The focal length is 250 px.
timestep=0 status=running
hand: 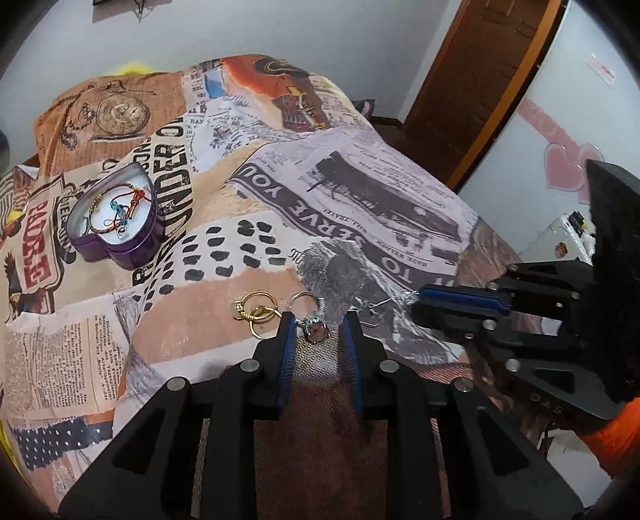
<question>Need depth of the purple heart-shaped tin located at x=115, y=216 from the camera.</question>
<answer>157 mm</answer>
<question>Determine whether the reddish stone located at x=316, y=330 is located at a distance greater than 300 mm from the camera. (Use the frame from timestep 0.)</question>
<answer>no</answer>
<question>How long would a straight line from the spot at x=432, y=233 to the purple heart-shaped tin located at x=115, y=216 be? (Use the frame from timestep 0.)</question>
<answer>297 mm</answer>
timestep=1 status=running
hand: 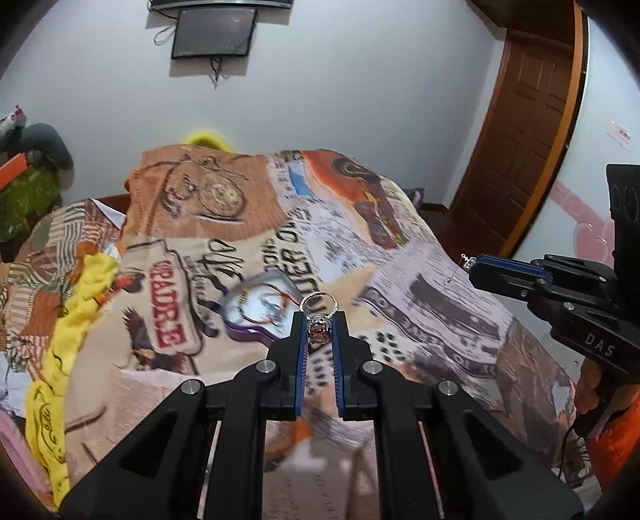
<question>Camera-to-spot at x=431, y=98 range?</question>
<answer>1379 mm</answer>
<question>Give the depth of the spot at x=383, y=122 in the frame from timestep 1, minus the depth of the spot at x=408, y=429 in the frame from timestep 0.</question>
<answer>1380 mm</answer>
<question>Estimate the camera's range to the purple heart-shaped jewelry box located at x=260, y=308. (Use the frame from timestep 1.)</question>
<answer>280 mm</answer>
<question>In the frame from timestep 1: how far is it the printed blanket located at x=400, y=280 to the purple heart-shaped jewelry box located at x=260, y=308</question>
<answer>204 mm</answer>
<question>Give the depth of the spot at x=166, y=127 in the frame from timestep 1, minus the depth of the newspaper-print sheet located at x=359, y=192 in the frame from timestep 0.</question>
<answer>753 mm</answer>
